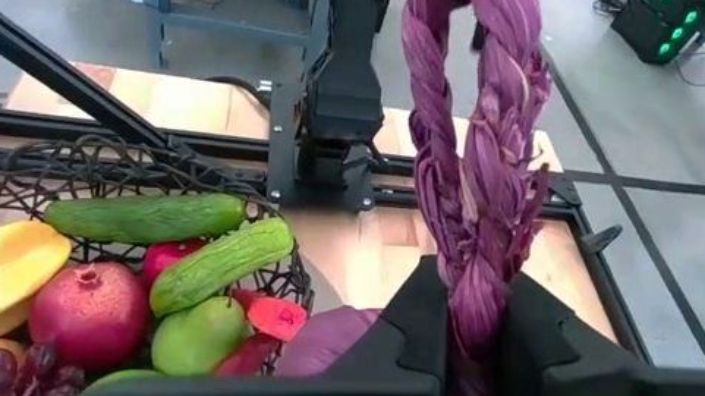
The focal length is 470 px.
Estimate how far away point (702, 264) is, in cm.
209.9
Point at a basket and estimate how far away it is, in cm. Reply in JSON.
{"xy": [65, 172], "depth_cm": 41.6}
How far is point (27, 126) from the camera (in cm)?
49.2
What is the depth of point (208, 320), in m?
0.35
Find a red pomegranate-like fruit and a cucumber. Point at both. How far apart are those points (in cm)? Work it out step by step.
Red pomegranate-like fruit: pixel (90, 311), depth: about 33.0 cm
Cucumber: pixel (142, 220), depth: about 39.1 cm
Gap across the image: about 6.3 cm
Depth gap = 39.1 - 33.0 = 6.1 cm
Distance = sqrt(gap across the image^2 + depth gap^2) = sqrt(6.3^2 + 6.1^2) = 8.8 cm
